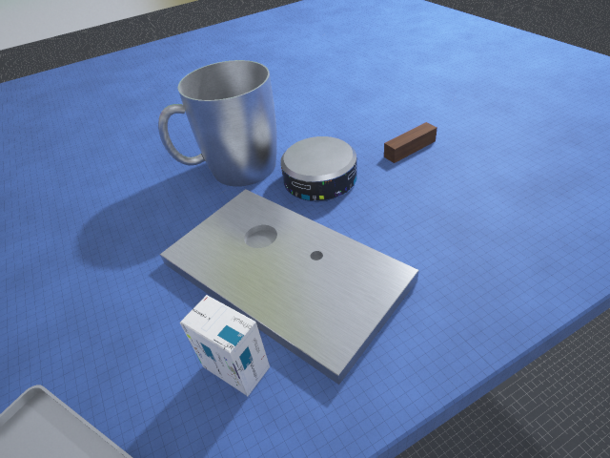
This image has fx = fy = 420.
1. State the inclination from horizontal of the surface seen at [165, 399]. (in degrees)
0
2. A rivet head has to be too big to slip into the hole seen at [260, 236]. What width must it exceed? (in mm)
33
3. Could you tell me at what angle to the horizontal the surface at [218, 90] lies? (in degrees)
89
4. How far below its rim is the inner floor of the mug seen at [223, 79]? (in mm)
111
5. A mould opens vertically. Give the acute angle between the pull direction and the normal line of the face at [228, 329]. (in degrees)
0
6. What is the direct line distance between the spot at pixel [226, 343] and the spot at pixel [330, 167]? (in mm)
237
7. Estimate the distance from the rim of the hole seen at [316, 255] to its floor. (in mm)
6
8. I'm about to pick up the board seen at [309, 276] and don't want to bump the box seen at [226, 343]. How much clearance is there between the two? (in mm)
20
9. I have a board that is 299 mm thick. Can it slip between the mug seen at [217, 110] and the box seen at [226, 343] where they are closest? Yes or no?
no
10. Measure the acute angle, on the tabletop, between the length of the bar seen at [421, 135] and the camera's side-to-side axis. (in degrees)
35
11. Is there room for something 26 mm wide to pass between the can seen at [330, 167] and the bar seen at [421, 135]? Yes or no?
yes
